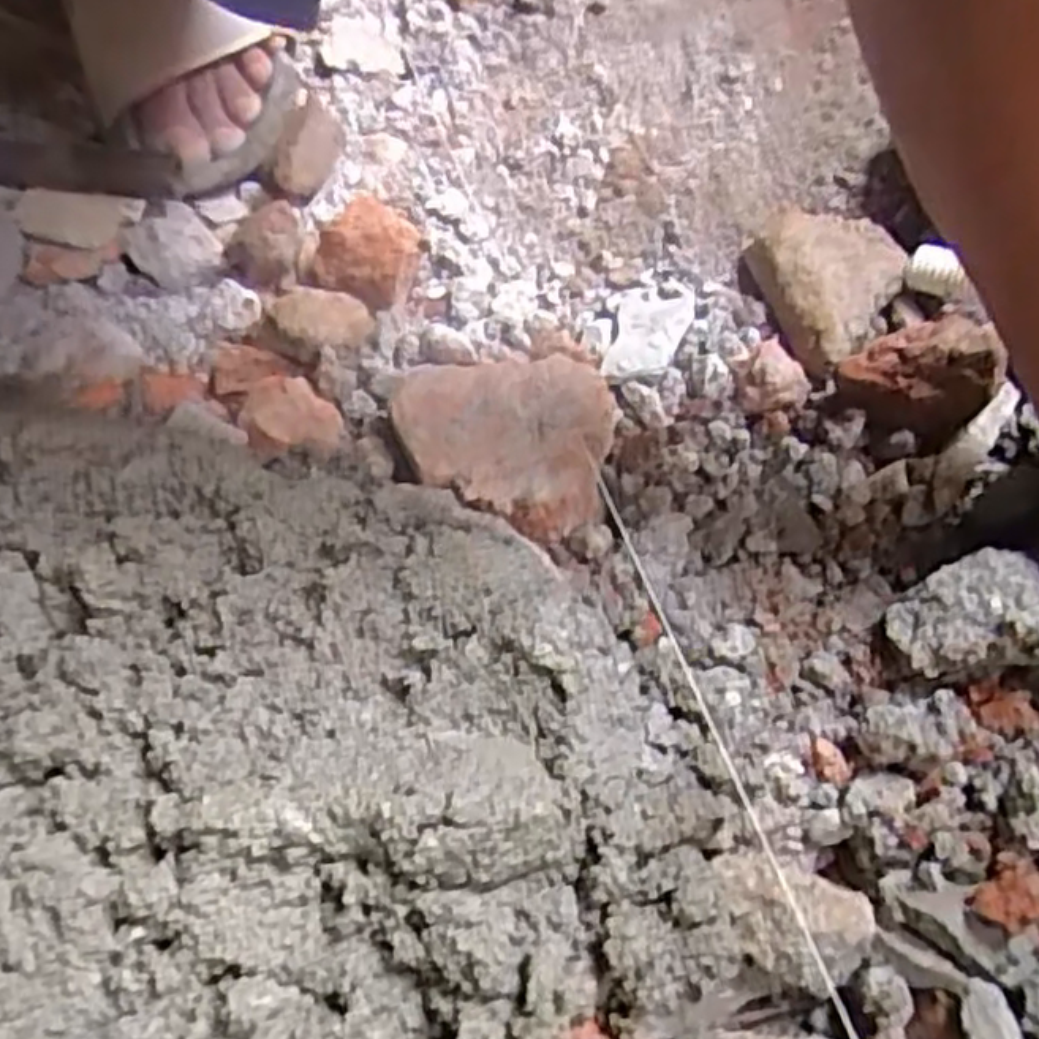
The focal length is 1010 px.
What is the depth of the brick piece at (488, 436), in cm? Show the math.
Edge pixels: (390, 422), (615, 422)
Actual size ≈ 9.6 cm
Size in the image = 615 − 390 = 225 px
Distance from the camera = focal length × actual size ÷ size in the image = 1010 × 9.6 ÷ 225 = 43.1 cm
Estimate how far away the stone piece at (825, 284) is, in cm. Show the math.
Edge pixels: (776, 215), (874, 333)
Actual size ≈ 7.3 cm
Size in the image = √((874 − 776)² + (333 − 215)²) = 153 px
Distance from the camera = focal length × actual size ÷ size in the image = 1010 × 7.3 ÷ 153 = 48.2 cm
